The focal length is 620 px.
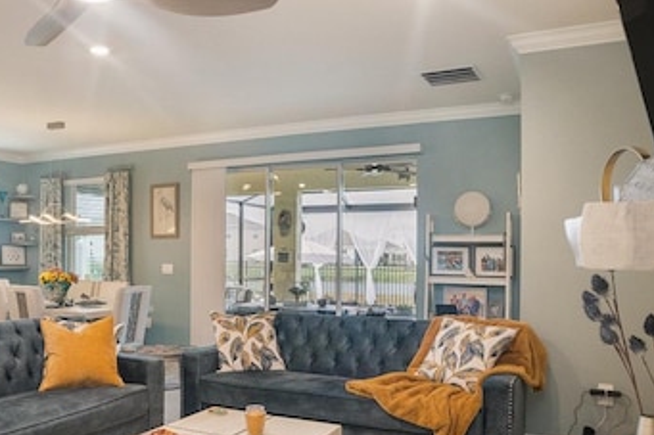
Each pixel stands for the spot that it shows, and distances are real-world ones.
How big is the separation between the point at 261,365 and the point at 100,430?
1.22 meters

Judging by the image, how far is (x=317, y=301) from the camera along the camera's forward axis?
6659 mm

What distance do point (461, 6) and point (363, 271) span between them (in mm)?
3303

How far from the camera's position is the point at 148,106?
19.0 feet

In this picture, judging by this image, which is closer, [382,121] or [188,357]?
[188,357]

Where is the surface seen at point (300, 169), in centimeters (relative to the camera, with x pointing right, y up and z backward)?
(-31, 50, -677)

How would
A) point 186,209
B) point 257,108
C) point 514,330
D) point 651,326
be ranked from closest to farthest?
1. point 651,326
2. point 514,330
3. point 257,108
4. point 186,209

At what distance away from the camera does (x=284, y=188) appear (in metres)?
6.90

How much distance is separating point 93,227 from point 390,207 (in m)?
4.01

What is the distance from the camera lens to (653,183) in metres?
1.08

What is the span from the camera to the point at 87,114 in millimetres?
5987

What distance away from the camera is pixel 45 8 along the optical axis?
11.4 ft

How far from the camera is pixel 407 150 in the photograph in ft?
20.3

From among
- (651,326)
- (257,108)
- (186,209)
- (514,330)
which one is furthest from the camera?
(186,209)

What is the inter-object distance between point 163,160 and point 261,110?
1.91 m

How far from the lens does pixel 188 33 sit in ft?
13.0

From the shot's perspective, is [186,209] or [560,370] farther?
[186,209]

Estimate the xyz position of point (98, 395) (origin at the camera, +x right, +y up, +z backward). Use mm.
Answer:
(-1309, -1022, -3363)

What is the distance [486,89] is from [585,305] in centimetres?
262

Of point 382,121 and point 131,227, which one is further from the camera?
point 131,227

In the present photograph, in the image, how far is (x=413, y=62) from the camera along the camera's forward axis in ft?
15.3

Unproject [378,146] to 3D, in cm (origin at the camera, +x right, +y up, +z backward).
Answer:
(49, 69, -634)

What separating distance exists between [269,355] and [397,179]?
9.03 feet
